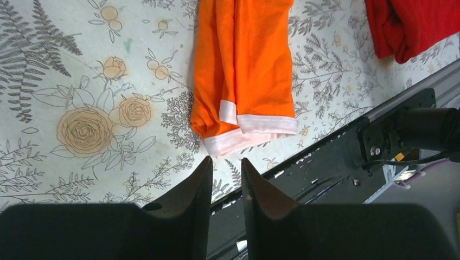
[request] With a forward move of 0.05 meters, do the fingertips end up short of where they'd be level with the orange cloth seen at <243, 115>?
[reply] yes
[request] Is the claw currently positioned right of the floral cloth seen at <101, 144>?
[reply] yes
[request] Taking the floral cloth seen at <101, 144> as the fixed target, in which direction, right or left, must the orange cloth seen at <243, 115> travel within the frame?
[reply] left
[request] Looking at this image, if the gripper moves 0.056 meters forward, will the fingertips travel beyond the floral cloth seen at <101, 144>?
[reply] yes
